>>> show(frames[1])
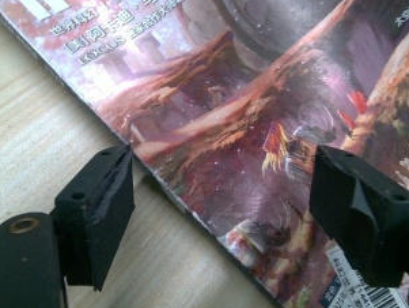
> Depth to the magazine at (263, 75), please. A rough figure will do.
13 centimetres
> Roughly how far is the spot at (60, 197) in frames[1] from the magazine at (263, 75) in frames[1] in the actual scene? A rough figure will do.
10 centimetres
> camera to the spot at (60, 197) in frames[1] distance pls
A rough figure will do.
6 centimetres
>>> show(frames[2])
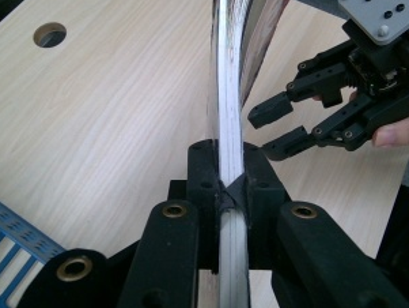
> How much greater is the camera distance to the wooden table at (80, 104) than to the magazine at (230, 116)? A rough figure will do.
30 centimetres
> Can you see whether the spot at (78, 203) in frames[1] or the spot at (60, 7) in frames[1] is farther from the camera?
The spot at (60, 7) in frames[1]
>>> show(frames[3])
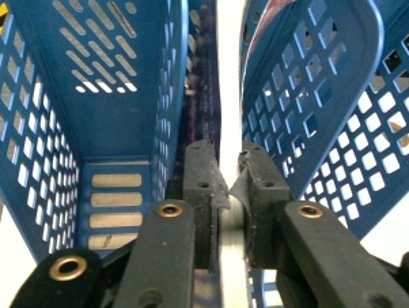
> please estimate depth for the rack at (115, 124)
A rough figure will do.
29 centimetres
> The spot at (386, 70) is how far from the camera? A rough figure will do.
22 centimetres
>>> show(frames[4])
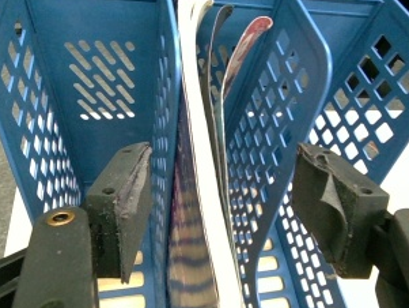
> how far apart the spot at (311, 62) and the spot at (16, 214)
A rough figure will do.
36 centimetres
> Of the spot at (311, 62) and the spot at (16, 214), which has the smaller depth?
The spot at (311, 62)
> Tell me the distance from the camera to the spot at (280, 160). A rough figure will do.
22 centimetres
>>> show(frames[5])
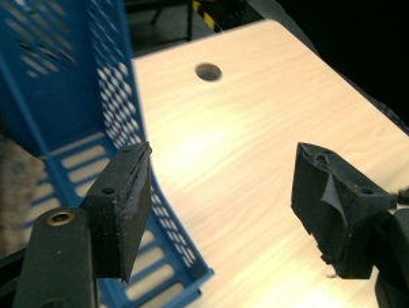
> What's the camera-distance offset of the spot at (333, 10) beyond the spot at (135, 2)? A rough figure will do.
34 centimetres
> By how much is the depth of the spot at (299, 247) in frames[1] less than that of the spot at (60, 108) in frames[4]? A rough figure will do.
15 centimetres
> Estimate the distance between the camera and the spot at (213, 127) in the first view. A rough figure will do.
11 centimetres
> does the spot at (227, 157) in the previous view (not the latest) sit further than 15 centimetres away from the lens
Yes
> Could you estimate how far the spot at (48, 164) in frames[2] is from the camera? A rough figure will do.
36 centimetres
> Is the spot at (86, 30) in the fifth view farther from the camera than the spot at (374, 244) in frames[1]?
Yes
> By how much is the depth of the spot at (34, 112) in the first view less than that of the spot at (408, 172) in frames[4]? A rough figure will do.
40 centimetres
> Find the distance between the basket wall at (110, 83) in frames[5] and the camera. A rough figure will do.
31 centimetres
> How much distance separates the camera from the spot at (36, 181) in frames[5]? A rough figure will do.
38 centimetres
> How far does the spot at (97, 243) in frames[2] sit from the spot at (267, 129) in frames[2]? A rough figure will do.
24 centimetres
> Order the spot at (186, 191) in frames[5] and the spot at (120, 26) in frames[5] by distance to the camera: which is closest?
The spot at (120, 26) in frames[5]
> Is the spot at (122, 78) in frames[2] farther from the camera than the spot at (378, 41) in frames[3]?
Yes
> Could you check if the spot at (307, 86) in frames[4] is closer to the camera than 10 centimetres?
No
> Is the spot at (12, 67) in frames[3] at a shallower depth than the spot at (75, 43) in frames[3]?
Yes
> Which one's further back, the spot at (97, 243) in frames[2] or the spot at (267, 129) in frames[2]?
The spot at (267, 129) in frames[2]
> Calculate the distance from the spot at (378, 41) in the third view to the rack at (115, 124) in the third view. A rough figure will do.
24 centimetres
